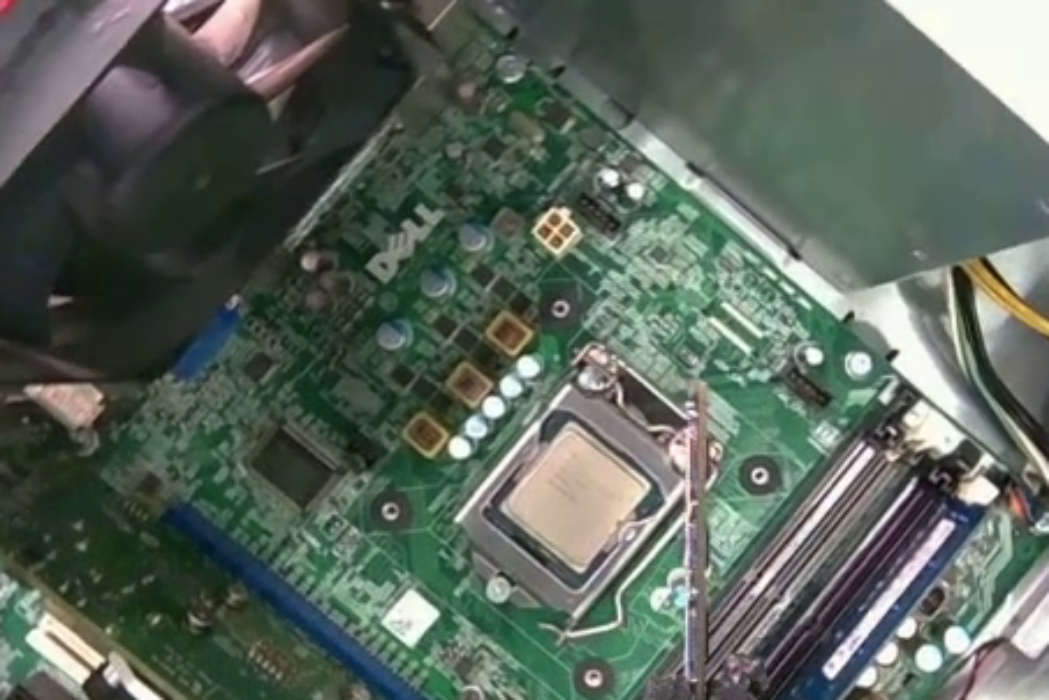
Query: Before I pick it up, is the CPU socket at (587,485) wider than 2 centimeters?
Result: Yes.
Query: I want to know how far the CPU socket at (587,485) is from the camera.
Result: ~25.8 centimeters.
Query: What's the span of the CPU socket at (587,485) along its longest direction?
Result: ~6.7 centimeters.
